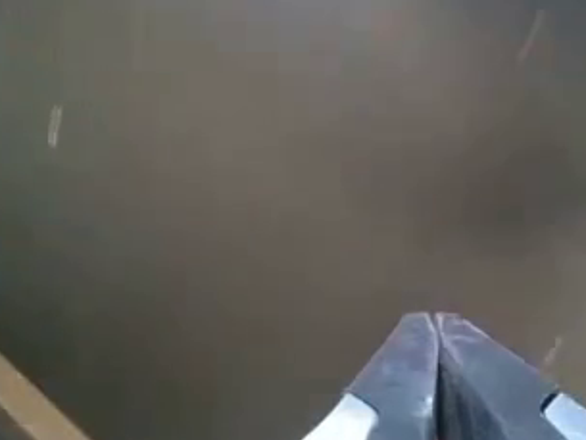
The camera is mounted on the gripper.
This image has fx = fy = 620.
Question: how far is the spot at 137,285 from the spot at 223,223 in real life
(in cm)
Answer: Approx. 5.3 cm.

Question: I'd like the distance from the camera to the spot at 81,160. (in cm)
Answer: Approx. 29.8 cm.

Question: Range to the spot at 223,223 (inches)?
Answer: Approx. 10.9 in.

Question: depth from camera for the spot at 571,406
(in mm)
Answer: Approx. 65 mm.

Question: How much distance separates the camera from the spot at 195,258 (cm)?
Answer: Approx. 28.4 cm.

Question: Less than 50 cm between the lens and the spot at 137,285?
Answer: Yes.

